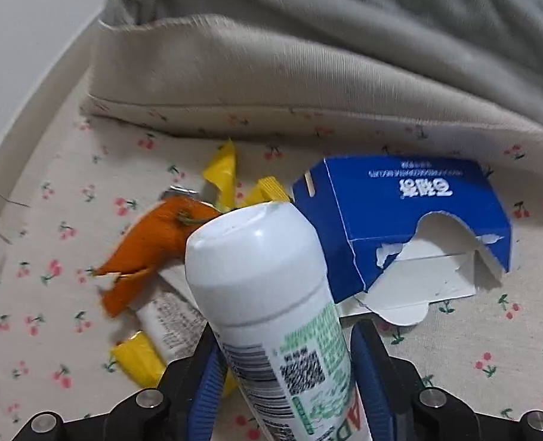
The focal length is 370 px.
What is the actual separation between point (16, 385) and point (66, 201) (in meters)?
0.130

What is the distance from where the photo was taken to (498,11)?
5.14 inches

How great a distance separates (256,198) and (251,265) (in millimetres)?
103

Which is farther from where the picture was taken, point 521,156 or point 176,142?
point 176,142

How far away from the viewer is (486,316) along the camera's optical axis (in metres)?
0.159

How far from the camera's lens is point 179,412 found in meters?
0.073

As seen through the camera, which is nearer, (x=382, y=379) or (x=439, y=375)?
(x=382, y=379)

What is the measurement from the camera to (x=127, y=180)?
0.742 feet

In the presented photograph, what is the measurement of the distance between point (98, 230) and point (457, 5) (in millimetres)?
237

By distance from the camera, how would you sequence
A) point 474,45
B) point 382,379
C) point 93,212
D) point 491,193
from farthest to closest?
point 93,212, point 491,193, point 474,45, point 382,379

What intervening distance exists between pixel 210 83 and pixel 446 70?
0.385 ft

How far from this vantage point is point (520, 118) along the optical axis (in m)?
0.147

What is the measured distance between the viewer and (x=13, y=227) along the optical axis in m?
0.641

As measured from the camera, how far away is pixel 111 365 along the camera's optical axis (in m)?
0.177

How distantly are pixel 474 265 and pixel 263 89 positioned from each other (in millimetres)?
141

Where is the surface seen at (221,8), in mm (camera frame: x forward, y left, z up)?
(158, 26, 104)

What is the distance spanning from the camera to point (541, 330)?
0.149 metres

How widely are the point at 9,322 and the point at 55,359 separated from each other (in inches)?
2.05

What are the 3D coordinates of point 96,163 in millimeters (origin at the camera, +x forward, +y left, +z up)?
(237, 123, 41)

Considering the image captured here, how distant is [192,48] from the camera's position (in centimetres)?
16.9

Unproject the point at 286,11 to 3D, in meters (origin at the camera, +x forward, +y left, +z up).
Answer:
(0.154, -0.006, 0.099)

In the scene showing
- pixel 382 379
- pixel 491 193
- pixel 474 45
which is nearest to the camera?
pixel 382 379
